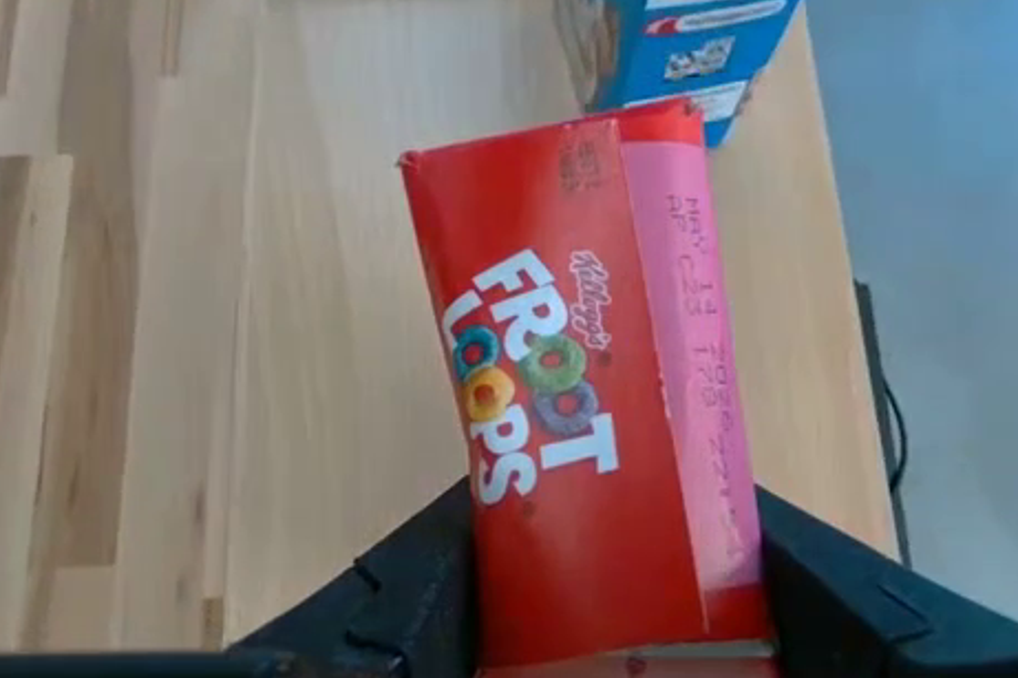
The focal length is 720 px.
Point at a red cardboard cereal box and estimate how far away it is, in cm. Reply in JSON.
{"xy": [559, 210], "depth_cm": 8.9}
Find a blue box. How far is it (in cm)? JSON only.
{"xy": [667, 38], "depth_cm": 17.5}
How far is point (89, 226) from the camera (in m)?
0.394
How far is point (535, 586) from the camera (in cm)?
7.9
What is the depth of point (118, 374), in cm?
37.2
